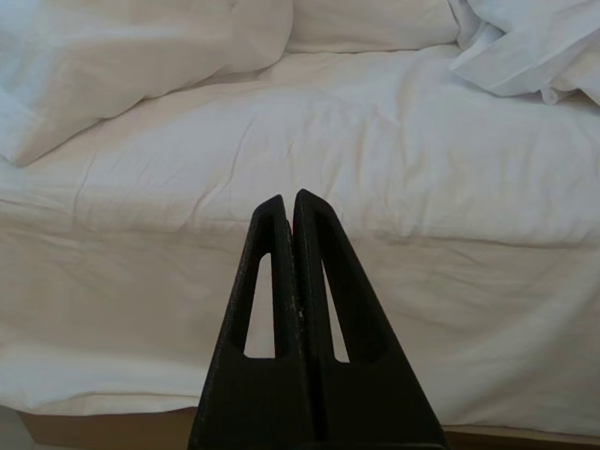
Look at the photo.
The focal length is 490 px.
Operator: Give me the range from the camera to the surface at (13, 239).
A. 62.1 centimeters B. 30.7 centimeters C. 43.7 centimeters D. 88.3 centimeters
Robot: C
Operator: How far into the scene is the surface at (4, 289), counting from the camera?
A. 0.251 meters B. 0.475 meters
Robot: B
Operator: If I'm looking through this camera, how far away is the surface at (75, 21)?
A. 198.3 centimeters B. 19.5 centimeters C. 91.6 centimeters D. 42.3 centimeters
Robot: D
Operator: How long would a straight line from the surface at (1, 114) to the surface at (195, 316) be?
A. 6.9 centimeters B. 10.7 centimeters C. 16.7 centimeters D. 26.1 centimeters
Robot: D
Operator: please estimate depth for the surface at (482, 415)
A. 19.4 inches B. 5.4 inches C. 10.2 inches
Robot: A
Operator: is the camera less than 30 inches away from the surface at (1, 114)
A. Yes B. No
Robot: A
